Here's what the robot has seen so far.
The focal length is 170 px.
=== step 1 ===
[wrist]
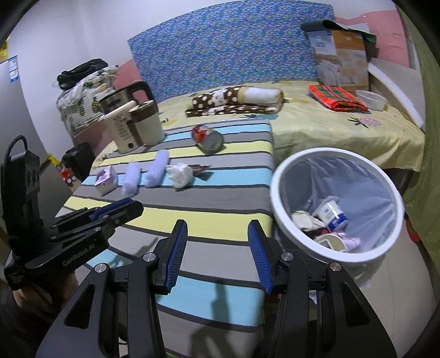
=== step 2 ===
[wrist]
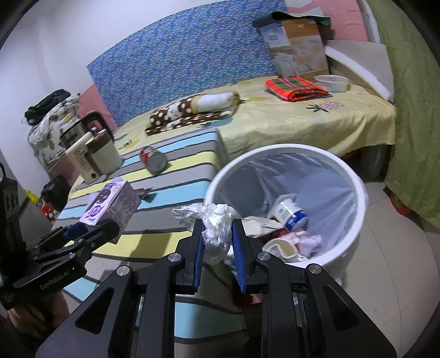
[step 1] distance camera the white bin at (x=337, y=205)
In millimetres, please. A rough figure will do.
280
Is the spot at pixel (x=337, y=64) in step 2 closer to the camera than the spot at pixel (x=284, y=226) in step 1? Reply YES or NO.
NO
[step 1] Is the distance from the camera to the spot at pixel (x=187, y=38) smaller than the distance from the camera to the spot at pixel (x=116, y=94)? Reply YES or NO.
NO
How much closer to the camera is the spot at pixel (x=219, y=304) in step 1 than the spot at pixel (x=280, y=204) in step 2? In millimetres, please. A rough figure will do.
168
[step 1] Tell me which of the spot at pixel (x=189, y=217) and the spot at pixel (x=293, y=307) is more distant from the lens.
spot at pixel (x=189, y=217)
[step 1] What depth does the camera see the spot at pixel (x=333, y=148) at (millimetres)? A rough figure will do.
281
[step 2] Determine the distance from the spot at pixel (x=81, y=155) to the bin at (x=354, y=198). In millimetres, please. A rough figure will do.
711
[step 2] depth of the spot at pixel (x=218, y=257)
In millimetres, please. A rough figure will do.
112
